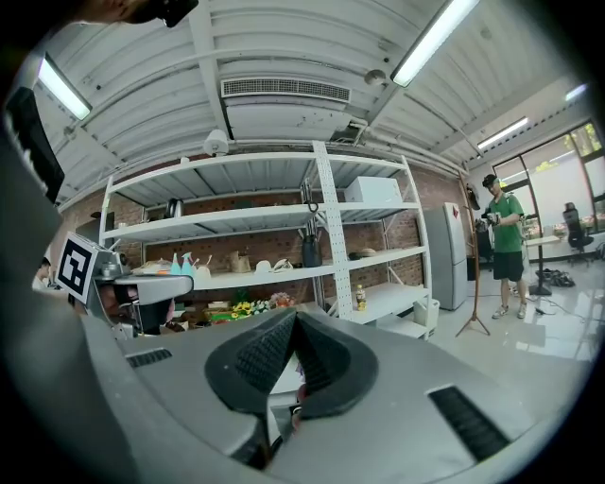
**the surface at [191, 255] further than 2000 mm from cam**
No.

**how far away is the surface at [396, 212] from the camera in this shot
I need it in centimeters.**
134.4 cm.

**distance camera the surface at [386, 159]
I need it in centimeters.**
201.1 cm.

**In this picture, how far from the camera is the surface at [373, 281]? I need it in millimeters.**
1702 mm.

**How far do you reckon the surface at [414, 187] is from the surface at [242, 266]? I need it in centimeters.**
176.2 cm.

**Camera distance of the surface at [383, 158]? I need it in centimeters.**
199.3 cm.

